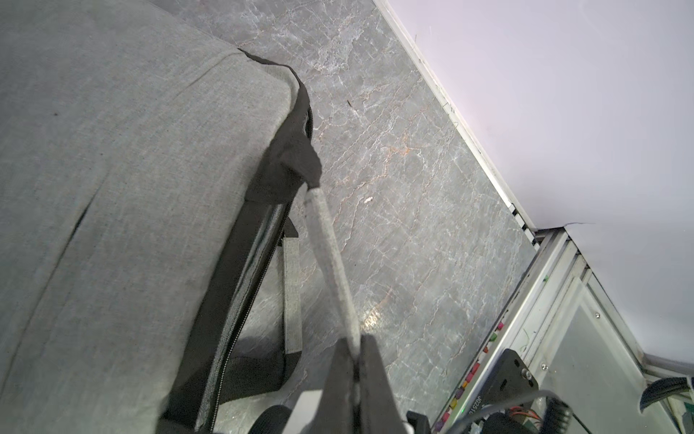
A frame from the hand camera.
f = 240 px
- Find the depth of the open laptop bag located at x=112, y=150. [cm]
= 12.3
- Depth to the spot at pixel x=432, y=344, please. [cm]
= 29.8
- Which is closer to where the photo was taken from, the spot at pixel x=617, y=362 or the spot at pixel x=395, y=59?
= spot at pixel x=395, y=59
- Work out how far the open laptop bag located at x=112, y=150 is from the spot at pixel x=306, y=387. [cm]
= 23.8
